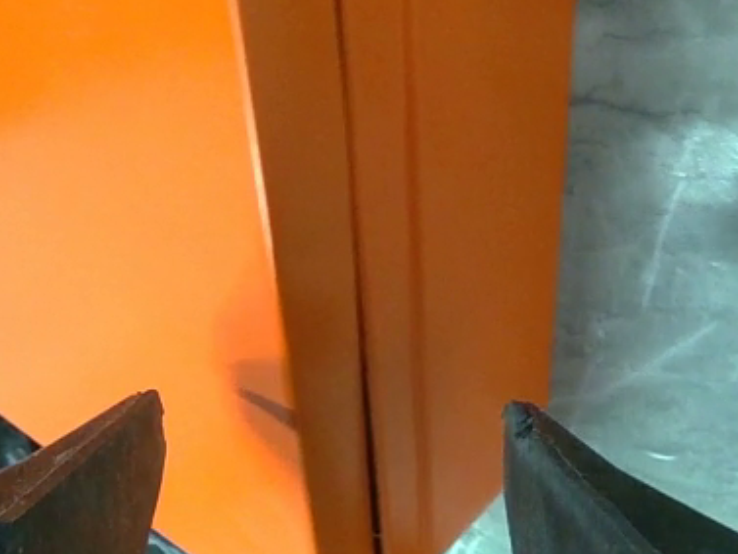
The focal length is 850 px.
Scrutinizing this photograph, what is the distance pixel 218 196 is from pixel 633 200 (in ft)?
0.297

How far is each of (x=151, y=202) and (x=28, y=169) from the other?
0.043m

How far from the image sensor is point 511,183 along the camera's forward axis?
0.518 ft

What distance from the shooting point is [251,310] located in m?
0.127

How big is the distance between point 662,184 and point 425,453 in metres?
0.070

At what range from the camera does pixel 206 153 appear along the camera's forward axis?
120mm

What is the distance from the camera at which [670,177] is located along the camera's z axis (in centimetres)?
16.5

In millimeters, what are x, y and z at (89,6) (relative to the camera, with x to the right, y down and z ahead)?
(-42, -40, 127)

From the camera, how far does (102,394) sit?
184mm

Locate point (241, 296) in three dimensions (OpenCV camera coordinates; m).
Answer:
(-0.019, 0.003, 0.128)

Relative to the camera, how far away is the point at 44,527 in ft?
0.309

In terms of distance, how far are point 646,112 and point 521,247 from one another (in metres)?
0.035

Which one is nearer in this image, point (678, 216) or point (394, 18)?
point (394, 18)

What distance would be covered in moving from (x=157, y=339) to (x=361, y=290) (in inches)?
1.72

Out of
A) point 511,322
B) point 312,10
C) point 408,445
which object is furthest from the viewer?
point 511,322

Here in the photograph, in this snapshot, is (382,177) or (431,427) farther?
(431,427)

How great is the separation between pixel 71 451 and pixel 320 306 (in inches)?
1.59

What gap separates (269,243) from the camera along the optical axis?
11.7 centimetres

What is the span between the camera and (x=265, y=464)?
0.146 m

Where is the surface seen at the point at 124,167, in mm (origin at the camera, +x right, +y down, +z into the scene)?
(-40, -18, 137)

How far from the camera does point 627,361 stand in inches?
7.53

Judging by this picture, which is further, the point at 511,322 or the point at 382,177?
the point at 511,322

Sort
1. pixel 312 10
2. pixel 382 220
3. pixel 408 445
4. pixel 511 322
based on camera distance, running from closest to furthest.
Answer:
pixel 312 10 → pixel 382 220 → pixel 408 445 → pixel 511 322
